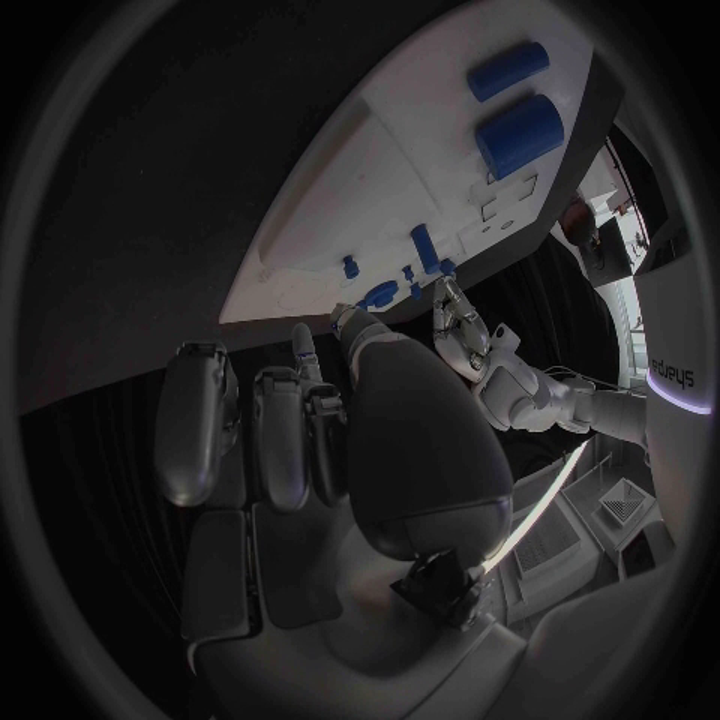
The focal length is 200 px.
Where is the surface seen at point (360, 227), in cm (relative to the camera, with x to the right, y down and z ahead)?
(0.4, -8.1, 14.1)

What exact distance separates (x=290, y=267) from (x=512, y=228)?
0.365m

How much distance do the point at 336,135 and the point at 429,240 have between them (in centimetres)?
11.8

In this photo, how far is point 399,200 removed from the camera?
0.127 meters

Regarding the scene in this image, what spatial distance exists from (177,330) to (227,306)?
0.069 meters

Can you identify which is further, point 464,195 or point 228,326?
point 228,326

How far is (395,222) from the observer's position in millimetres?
151

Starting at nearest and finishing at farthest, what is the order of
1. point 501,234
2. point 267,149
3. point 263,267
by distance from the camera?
point 267,149 < point 263,267 < point 501,234

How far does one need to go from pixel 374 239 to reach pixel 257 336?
8.90 inches

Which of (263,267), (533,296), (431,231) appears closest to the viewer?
(263,267)

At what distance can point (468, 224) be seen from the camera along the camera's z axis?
0.727ft

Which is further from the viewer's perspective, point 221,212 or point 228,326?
point 228,326

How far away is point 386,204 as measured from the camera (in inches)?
5.03

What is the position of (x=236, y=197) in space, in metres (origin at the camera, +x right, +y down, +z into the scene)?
(-0.072, -0.078, 0.094)

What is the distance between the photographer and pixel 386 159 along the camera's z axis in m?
0.092

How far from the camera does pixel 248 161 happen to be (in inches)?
3.10

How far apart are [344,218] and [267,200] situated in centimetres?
5.2

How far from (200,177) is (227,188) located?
1.7cm

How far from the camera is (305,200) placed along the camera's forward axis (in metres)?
0.098

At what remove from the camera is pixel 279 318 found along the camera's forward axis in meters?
0.280

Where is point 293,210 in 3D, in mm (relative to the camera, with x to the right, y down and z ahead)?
(-36, -70, 103)

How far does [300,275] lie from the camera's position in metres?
0.193

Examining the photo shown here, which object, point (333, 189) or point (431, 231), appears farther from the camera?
point (431, 231)
